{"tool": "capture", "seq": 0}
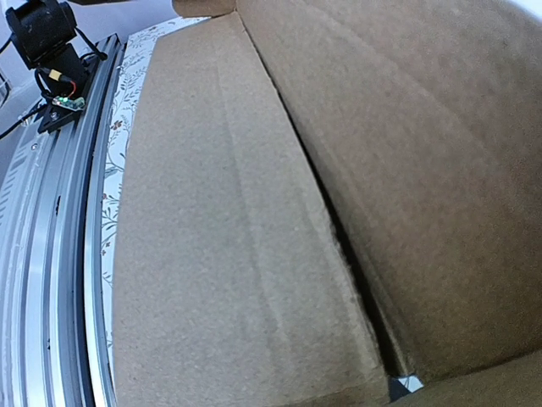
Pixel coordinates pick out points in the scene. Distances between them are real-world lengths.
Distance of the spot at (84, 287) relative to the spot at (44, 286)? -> 3.5 cm.
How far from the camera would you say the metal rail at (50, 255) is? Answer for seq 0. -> 18.2 cm.
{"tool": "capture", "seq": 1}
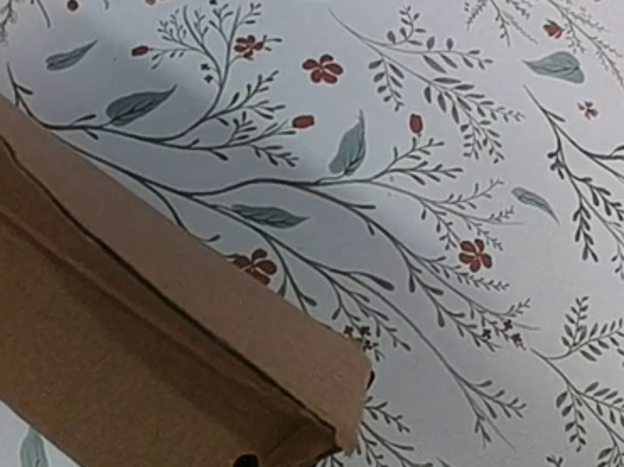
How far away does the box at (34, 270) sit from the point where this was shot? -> 12.1 cm.
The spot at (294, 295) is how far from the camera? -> 21.5 cm.
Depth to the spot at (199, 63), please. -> 24.6 cm.
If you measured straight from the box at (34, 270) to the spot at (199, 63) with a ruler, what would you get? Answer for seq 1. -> 15.2 cm.
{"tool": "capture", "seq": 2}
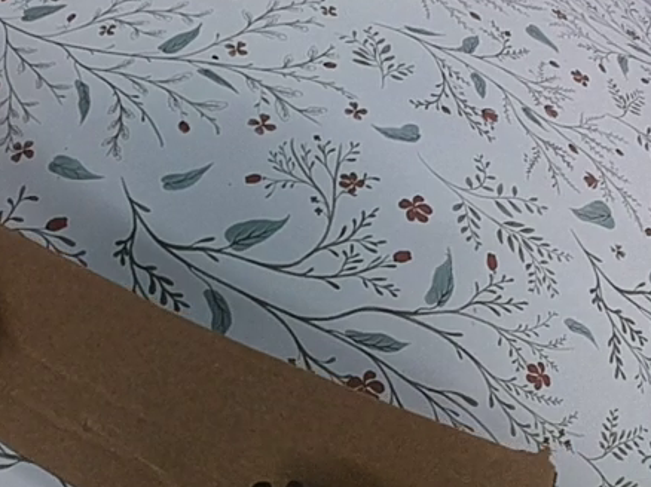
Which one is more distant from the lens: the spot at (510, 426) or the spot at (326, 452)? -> The spot at (510, 426).
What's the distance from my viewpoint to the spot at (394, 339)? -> 22.5 cm.
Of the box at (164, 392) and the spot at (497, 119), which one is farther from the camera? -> The spot at (497, 119).
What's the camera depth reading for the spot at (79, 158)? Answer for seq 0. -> 24.5 cm.
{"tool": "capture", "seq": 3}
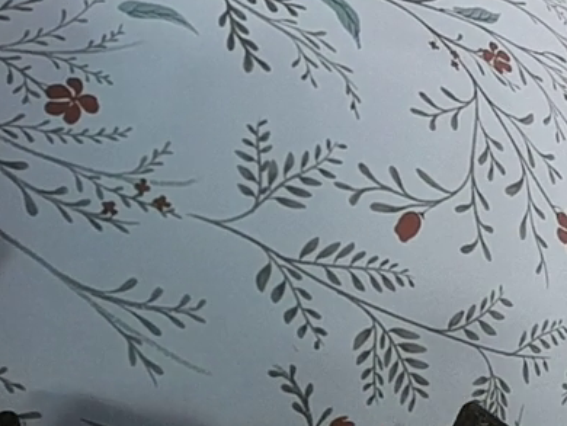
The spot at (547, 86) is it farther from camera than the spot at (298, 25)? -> Yes.
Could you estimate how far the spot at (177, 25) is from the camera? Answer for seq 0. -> 42.0 cm.
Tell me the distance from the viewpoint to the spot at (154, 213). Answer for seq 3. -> 12.0 cm.
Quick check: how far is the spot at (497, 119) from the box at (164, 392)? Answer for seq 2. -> 26.5 cm.
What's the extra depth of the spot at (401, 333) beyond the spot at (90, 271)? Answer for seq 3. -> 2.4 cm.
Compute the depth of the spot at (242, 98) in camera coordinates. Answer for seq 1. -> 24.1 cm.
